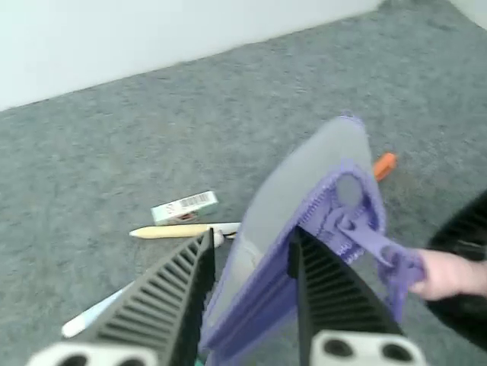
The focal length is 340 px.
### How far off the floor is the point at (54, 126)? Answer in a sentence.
Relative to the floor, the height of the point at (54, 126) is 0 millimeters.

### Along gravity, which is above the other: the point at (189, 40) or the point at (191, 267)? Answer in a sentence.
Of the point at (189, 40) and the point at (191, 267), the point at (191, 267) is higher.

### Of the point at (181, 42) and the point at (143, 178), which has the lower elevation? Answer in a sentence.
The one that's lower is the point at (143, 178).

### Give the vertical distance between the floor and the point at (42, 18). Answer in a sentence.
The point at (42, 18) is 90 millimeters above the floor.

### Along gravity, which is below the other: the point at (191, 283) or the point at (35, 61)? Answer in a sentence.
Of the point at (191, 283) and the point at (35, 61), the point at (35, 61) is lower.

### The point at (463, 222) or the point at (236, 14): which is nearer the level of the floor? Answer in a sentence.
The one that's lower is the point at (236, 14).

